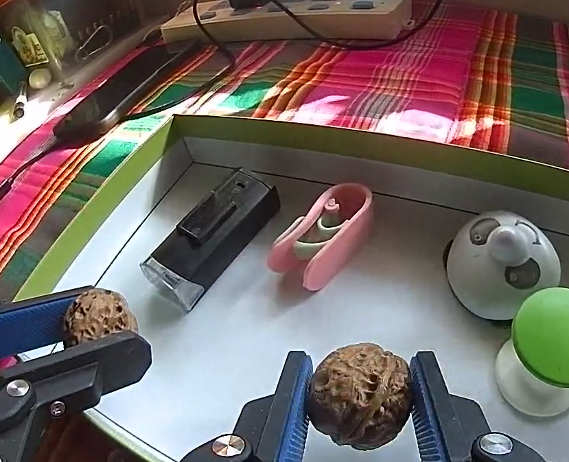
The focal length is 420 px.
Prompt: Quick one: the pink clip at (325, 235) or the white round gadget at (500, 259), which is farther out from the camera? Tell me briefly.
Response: Probably the pink clip.

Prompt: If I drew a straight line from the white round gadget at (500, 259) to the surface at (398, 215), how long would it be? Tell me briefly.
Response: Roughly 57 millimetres.

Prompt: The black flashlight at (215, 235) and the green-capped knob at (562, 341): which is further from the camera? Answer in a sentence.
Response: The black flashlight is more distant.

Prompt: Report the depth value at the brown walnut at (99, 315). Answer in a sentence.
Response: It's roughly 128 millimetres from the lens.

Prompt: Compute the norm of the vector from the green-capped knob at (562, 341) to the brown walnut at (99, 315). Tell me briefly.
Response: About 143 millimetres apart.

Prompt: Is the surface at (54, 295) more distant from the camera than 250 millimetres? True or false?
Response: False

